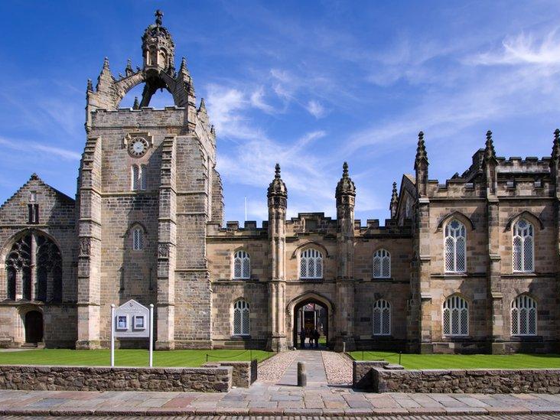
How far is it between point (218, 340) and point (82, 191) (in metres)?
12.6

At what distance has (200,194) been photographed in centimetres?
3858

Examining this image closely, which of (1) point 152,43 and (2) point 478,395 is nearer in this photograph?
(2) point 478,395

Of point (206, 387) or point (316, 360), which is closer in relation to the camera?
point (206, 387)

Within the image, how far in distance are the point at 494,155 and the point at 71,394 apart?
26580mm

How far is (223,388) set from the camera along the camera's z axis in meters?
19.1

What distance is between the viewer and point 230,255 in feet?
126

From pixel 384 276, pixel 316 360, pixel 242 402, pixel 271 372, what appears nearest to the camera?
pixel 242 402

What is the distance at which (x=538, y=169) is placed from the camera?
129ft

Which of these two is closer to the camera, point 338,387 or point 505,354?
point 338,387

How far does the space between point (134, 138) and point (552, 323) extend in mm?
28091

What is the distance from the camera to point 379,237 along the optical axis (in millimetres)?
37573

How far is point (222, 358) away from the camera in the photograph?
29.0 metres

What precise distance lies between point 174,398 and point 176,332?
2010 centimetres

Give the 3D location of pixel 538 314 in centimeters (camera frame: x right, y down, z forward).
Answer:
(1483, 602, 3430)

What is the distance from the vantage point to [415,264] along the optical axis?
3548 centimetres

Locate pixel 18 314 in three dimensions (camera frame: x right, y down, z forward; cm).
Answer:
(-1685, 676, 3959)

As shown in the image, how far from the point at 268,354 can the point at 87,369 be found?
15.9 meters

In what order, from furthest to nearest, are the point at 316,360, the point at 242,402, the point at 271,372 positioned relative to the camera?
the point at 316,360
the point at 271,372
the point at 242,402

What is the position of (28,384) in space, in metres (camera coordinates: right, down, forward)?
(-8.06, 5.60, 19.67)

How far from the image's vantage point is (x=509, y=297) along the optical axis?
3450 centimetres

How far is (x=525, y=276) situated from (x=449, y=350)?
6.19m

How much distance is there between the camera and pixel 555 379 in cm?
1897
